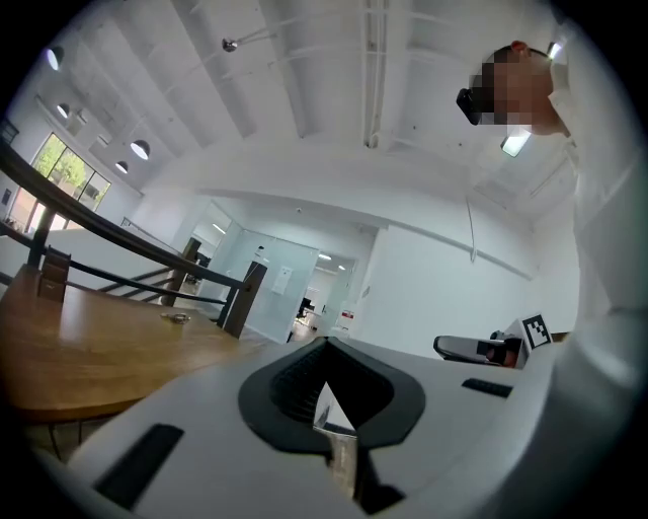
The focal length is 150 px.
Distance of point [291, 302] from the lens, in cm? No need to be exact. 355 centimetres
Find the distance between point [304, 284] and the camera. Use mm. 3633 millimetres
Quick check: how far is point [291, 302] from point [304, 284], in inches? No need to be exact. 21 inches
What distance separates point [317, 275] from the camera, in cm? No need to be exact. 539 centimetres
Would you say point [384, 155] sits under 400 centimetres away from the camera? Yes
